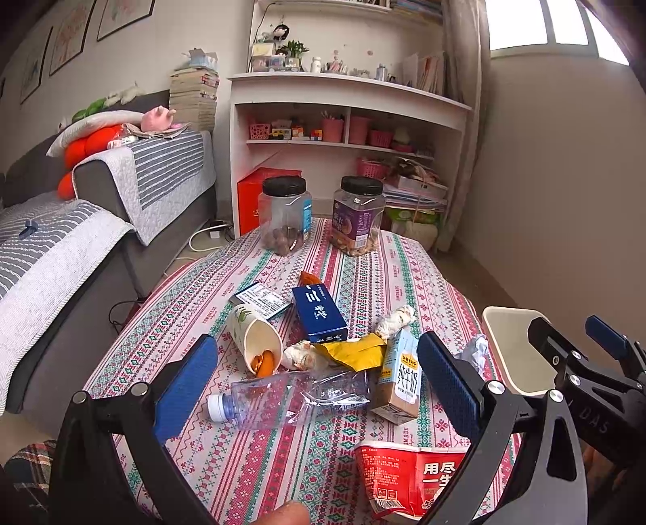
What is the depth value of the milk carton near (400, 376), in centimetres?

25.8 centimetres

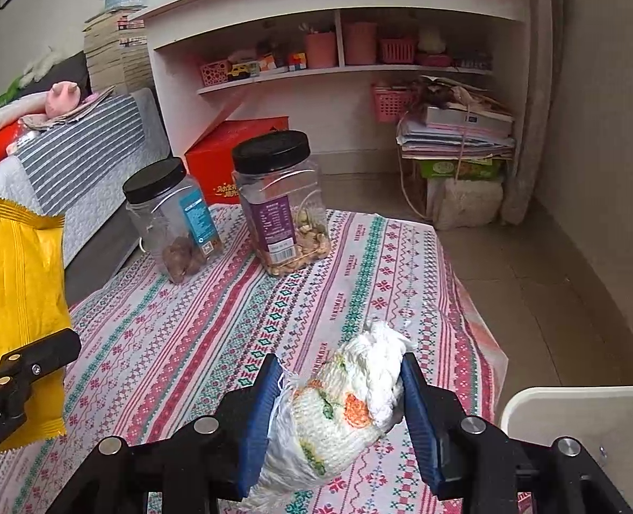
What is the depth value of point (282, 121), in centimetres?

106.7 centimetres

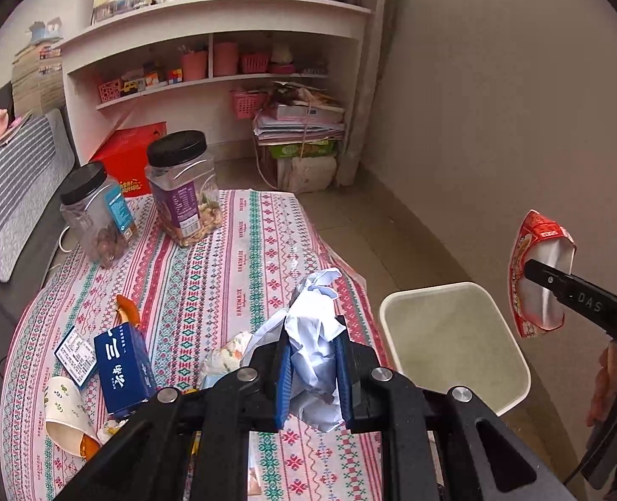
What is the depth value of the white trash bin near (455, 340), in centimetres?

42.6 centimetres

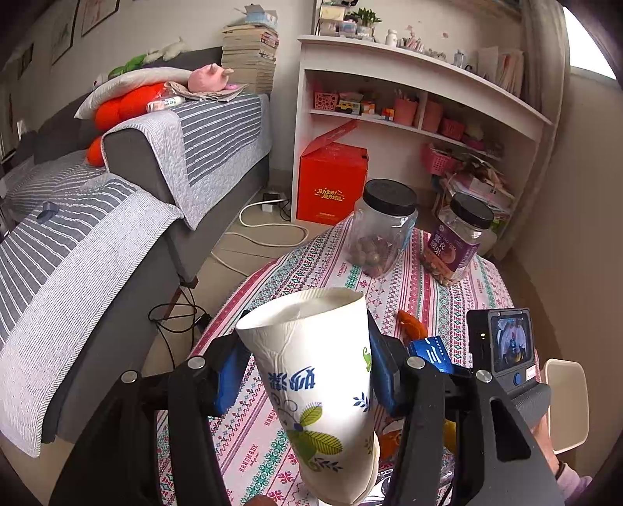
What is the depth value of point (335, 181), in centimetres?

89.9 centimetres

